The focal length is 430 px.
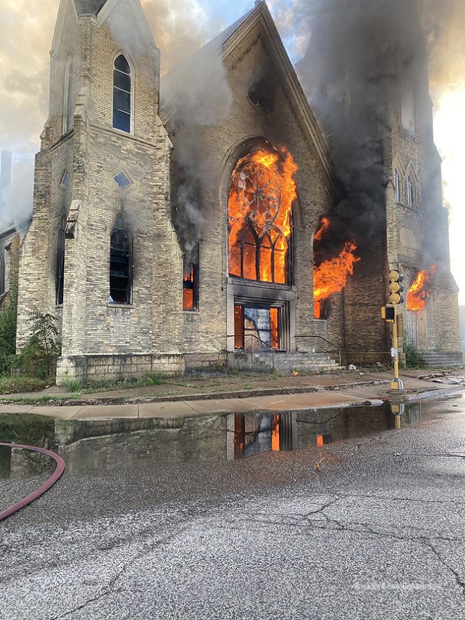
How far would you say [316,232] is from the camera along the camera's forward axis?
75.3ft

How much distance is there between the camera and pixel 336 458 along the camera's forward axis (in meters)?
5.41

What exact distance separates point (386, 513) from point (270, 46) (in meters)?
22.8

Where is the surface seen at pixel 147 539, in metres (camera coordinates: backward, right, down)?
(-3.13, -0.61, 1.65)

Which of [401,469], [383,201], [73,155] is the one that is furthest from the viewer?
[383,201]

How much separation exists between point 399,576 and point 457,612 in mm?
391

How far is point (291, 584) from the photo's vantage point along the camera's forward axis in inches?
98.3

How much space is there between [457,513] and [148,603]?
262 cm

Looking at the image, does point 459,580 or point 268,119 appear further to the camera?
point 268,119

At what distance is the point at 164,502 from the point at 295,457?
6.99 feet

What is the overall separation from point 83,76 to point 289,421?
45.6 feet

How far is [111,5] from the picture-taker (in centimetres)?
1580

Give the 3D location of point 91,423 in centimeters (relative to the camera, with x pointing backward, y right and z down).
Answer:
(-797, -259, 208)

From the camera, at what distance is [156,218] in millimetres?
16234

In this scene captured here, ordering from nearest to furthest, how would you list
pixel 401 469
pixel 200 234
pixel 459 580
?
pixel 459 580 < pixel 401 469 < pixel 200 234

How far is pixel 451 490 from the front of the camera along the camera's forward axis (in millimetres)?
4180

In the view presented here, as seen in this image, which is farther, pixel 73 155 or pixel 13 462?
pixel 73 155

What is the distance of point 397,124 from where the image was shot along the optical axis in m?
23.8

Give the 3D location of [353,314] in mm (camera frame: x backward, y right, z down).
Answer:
(-23328, 6507, 261)

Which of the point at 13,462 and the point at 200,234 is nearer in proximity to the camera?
the point at 13,462

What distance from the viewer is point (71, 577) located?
2.61 meters

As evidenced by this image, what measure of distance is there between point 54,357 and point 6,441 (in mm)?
8451

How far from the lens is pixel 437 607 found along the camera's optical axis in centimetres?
229
